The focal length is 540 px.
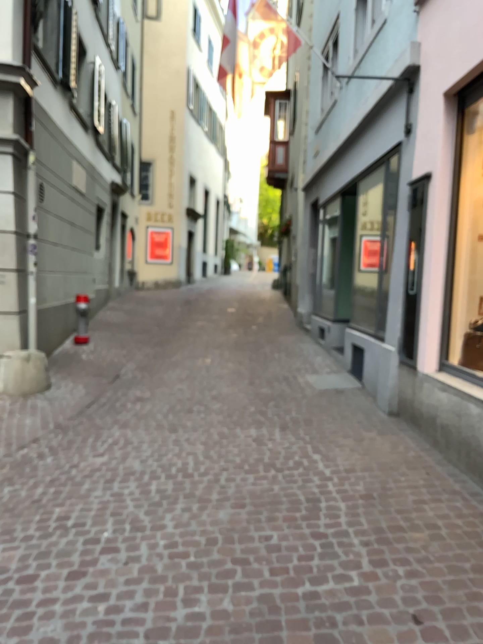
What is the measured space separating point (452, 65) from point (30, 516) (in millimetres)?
4088

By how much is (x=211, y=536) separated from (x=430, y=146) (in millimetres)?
3289

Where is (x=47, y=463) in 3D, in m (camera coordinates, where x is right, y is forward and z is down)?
(-1.44, 4.07, 1.11)

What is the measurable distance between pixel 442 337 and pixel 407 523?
5.96 ft

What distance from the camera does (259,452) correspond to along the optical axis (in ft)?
13.2

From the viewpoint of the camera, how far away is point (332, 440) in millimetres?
4246

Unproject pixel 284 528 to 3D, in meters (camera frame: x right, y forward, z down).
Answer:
(0.23, 2.87, 1.13)

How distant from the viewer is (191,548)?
2.71m

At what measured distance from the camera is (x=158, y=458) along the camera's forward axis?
402 centimetres

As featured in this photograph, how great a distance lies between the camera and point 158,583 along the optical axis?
2.43 meters

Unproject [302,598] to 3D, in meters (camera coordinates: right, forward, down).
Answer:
(0.26, 2.28, 1.19)

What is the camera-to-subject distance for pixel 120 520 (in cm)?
306

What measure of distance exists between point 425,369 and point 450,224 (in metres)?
1.14

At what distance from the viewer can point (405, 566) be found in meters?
2.48

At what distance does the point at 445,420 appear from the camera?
12.5 feet

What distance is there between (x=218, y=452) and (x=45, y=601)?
73.5 inches

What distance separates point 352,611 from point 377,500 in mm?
1032

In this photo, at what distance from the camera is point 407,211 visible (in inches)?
186
